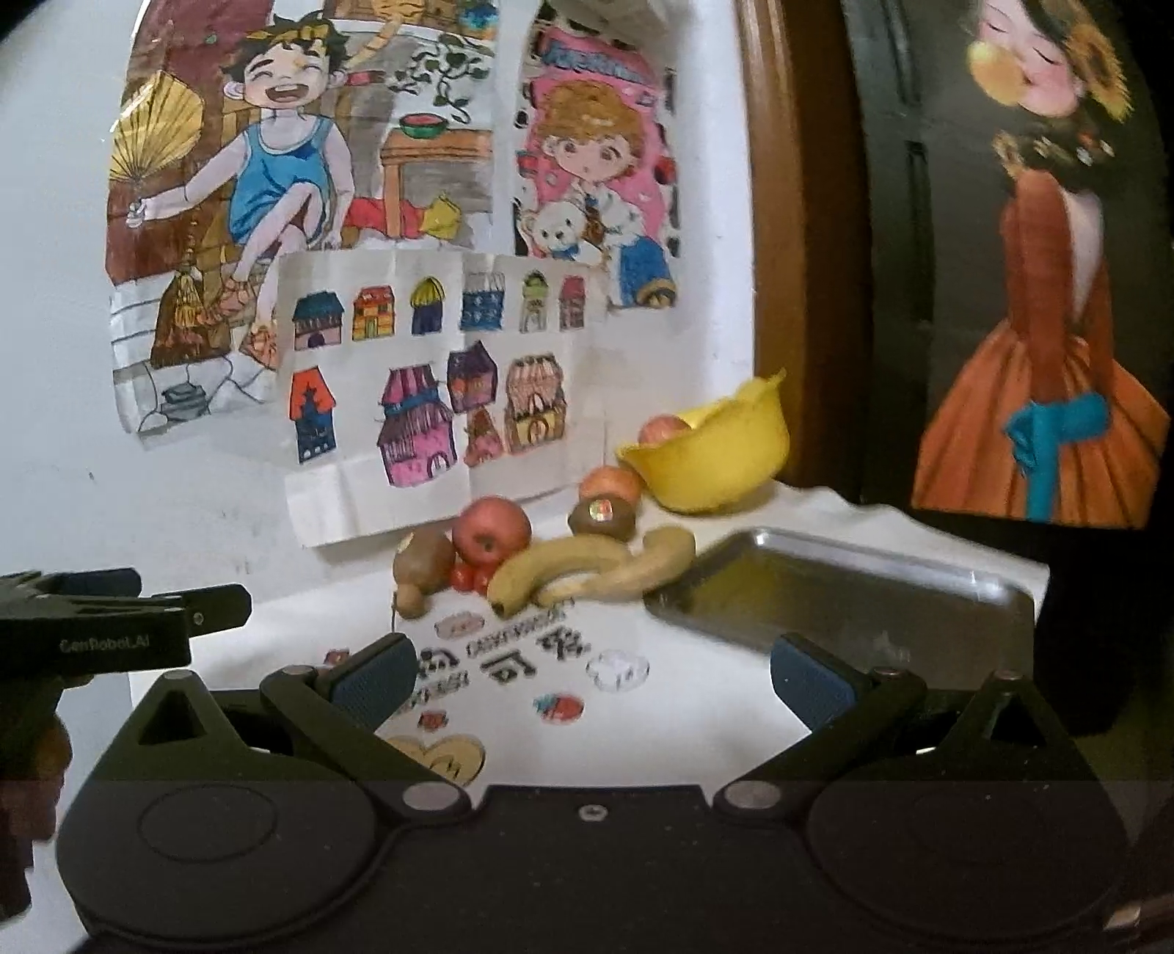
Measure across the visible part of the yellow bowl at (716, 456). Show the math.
True size ≈ 17.3 cm
Edges: (646, 489), (784, 420)
Size in the image = √((784 − 646)² + (489 − 420)²) = 154 px
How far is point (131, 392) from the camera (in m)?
0.315
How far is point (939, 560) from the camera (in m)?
0.485
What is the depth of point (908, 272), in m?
0.732
